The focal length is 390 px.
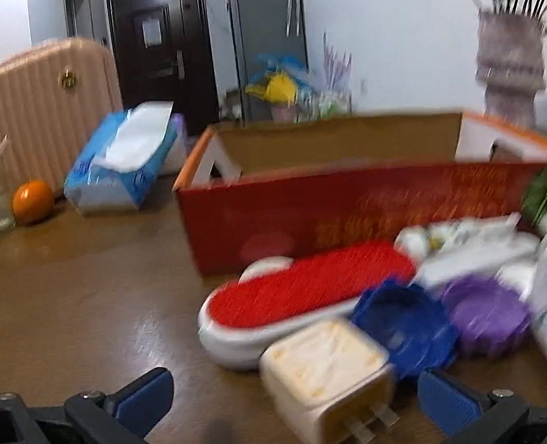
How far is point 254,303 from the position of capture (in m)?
0.194

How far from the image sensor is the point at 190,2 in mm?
4052

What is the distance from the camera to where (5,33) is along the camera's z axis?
2007 mm

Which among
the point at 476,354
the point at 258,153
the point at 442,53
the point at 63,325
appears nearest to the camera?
the point at 476,354

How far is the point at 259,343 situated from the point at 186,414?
0.165 ft

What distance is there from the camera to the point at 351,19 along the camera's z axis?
6.079 feet

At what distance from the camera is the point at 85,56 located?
0.469 meters

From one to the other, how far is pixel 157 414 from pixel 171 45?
4.823 meters

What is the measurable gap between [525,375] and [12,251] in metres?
0.502

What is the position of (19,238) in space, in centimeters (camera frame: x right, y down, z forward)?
(-32.8, 1.0, 42.5)

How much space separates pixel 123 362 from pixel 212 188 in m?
0.121

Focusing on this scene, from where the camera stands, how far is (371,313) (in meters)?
0.170

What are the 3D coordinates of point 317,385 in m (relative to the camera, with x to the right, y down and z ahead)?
(0.016, 0.060, 0.133)

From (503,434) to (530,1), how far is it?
2.315 ft

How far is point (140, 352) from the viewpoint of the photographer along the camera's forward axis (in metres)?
0.211

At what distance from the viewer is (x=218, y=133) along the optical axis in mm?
471

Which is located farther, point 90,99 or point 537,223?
point 90,99

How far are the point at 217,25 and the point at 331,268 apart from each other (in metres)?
4.719

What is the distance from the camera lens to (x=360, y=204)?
25.8cm

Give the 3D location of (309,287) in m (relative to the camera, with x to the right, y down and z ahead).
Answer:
(0.019, 0.034, 0.199)

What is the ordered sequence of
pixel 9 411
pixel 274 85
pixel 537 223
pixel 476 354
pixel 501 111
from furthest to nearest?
pixel 274 85 > pixel 501 111 > pixel 537 223 > pixel 476 354 > pixel 9 411

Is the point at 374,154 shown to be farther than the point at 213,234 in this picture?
Yes
